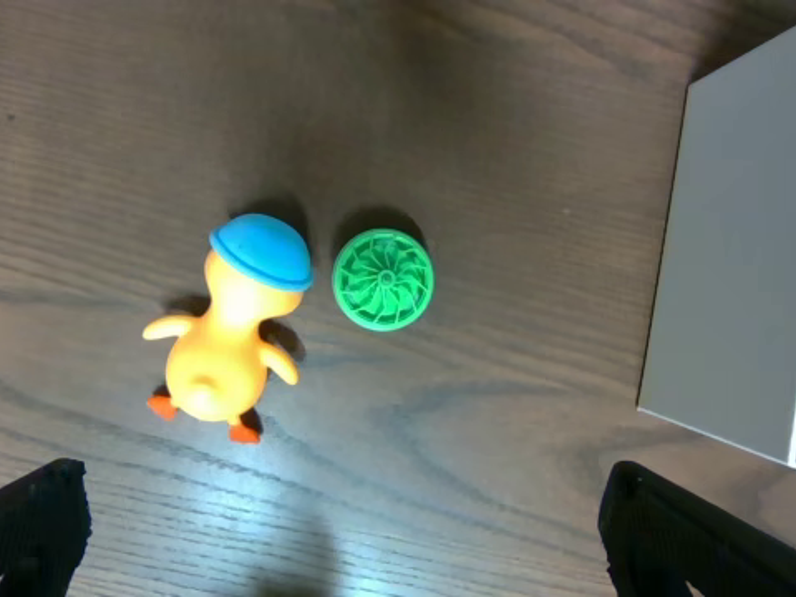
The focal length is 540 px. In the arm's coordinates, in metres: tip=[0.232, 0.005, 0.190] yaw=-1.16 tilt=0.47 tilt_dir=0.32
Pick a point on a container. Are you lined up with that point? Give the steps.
Container: pixel (740, 249)
Spot straight below the gripper: (317, 364)
Error right in the image ≈ 0.191 m
Error up in the image ≈ 0.061 m
Image right, in the arm's axes = (cos(yaw), sin(yaw)) = (cos(-1.16), sin(-1.16)) = (0.399, -0.917)
Image up, in the arm's axes = (-sin(yaw), cos(yaw)) = (0.917, 0.399)
Move = error right × image right + error up × image up = 0.191 × (0.399, -0.917) + 0.061 × (0.917, 0.399) = (0.132, -0.151) m
Goal = tip + move = (0.232, 0.005) + (0.132, -0.151) = (0.364, -0.146) m
Distance to move = √(0.132² + (-0.151)²) = 0.201 m
Lined up (within 0.02 m)? 0.201 ≥ 0.02, so no
